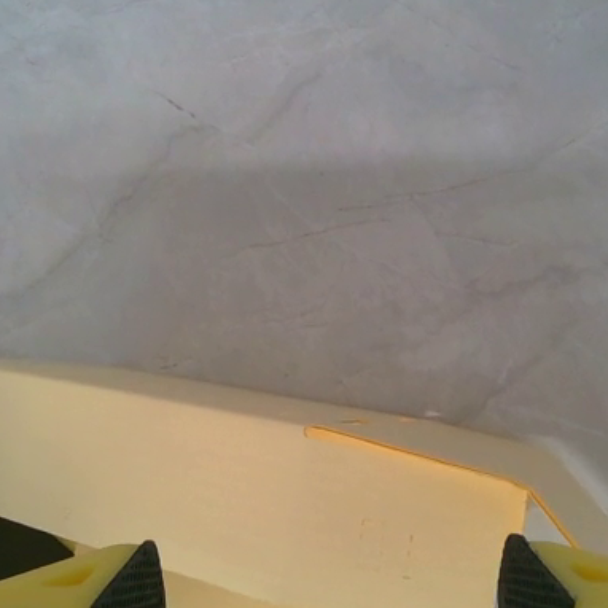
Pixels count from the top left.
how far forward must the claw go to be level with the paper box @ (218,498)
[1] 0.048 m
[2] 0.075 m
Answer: 1
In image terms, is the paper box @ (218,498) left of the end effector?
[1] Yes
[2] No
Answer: 1
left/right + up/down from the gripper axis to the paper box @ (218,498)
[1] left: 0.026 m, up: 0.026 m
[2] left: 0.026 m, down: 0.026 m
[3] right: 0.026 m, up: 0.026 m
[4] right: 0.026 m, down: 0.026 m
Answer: 2
